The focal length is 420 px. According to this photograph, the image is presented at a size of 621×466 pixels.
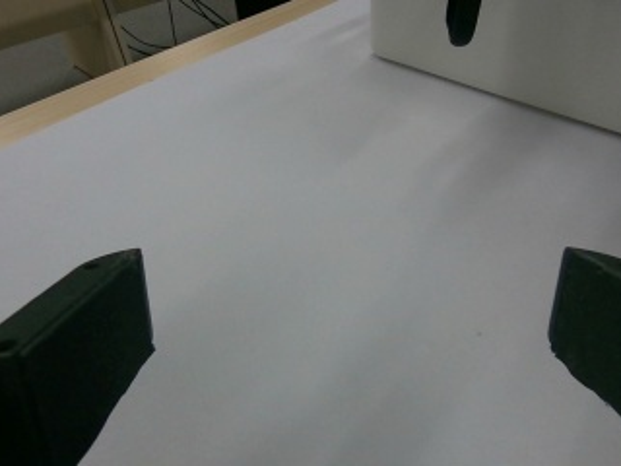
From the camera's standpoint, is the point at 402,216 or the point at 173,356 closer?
the point at 173,356

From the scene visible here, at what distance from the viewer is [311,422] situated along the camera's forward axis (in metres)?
0.181

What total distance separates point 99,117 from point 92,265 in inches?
12.59

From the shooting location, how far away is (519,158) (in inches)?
11.96

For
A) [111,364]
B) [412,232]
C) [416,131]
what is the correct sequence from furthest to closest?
1. [416,131]
2. [412,232]
3. [111,364]

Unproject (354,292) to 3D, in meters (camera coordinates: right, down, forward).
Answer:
(0.024, 0.032, 0.228)

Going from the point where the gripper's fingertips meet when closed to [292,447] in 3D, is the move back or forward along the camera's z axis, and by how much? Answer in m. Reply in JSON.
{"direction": "forward", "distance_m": 0.061}

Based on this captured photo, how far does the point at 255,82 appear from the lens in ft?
1.296

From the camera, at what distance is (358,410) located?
184 millimetres

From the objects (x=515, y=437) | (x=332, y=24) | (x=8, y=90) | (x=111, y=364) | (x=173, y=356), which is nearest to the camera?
(x=111, y=364)

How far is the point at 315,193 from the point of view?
285 millimetres

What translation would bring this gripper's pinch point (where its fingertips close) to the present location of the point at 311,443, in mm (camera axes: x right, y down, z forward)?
(-11, 80, 62)

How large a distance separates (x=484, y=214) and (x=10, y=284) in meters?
0.282

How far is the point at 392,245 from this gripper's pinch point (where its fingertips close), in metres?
0.142

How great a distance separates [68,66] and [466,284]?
82.78 inches

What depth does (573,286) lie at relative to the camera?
0.088m

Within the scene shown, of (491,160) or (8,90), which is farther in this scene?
(8,90)

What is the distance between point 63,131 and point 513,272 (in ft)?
1.144

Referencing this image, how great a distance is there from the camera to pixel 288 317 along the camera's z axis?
0.218m

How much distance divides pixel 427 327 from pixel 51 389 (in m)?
0.180

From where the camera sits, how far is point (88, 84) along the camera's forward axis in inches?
17.43

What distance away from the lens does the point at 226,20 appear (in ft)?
5.267

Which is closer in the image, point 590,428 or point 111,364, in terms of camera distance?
point 111,364

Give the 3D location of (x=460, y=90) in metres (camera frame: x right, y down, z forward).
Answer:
(0.134, -0.127, 0.373)

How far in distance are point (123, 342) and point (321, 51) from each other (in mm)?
417

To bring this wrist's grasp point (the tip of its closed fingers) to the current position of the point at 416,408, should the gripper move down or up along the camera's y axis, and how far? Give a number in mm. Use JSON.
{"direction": "down", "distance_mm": 70}

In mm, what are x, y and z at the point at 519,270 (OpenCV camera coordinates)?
(117, 21, 234)
